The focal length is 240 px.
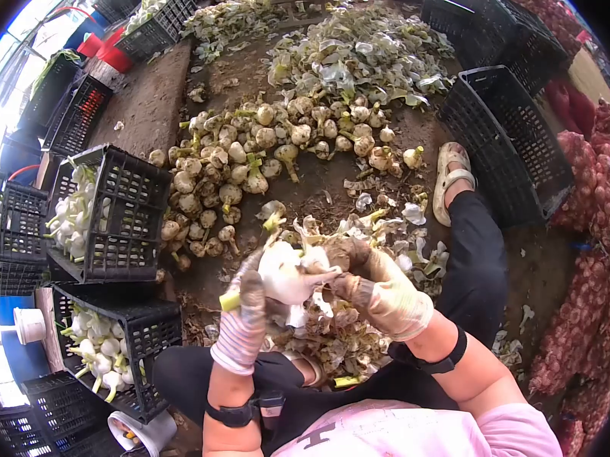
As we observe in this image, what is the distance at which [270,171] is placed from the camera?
63.5 cm

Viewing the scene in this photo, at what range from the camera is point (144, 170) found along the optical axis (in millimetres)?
446

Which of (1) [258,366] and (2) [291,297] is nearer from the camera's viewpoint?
(2) [291,297]

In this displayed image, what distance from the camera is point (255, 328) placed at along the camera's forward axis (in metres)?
0.223

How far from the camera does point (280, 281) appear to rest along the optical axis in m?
0.224

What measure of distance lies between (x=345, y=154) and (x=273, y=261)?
1.664 feet

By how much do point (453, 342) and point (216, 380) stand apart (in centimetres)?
28.9

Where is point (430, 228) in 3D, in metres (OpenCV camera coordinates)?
(0.354, -0.004, 0.593)

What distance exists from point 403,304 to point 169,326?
58.9 centimetres

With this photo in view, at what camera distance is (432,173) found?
61.5 cm

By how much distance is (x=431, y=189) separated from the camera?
605 mm

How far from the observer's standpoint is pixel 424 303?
217mm

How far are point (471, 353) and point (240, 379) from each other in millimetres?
300

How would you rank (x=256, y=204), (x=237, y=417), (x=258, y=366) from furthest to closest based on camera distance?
(x=256, y=204), (x=258, y=366), (x=237, y=417)

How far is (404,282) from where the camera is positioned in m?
0.221

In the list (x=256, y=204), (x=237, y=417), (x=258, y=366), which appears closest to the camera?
(x=237, y=417)

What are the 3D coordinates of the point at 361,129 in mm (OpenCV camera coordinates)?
(158, -276, 597)

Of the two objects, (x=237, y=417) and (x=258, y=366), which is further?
(x=258, y=366)

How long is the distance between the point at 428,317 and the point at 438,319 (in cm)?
2.6

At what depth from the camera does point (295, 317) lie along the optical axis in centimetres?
49.8

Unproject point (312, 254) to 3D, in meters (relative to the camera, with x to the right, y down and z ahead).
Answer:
(0.008, 0.025, 0.228)

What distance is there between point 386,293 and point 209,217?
56.3 cm
